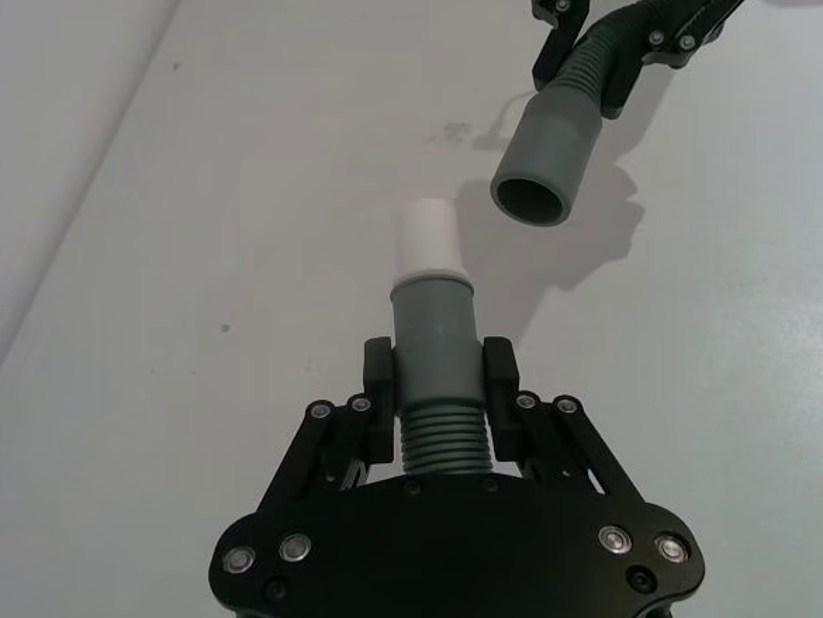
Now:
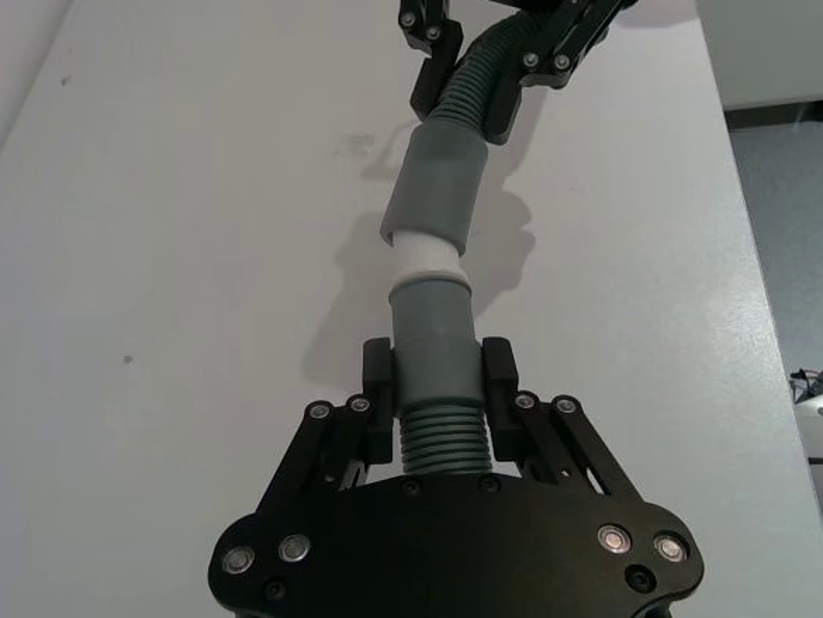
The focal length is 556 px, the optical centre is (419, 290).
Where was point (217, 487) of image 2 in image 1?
hidden
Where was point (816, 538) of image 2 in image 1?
out of view
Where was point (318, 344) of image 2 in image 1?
hidden
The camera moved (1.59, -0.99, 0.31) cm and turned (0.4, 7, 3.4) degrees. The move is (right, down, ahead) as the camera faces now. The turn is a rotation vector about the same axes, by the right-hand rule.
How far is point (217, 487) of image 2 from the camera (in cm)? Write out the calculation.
Same point in image 1: hidden, so can't triangulate
Depth ≈ 25.5 cm
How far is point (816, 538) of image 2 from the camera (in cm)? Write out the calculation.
Same point in image 1: out of view, so can't triangulate
Depth ≈ 21.2 cm
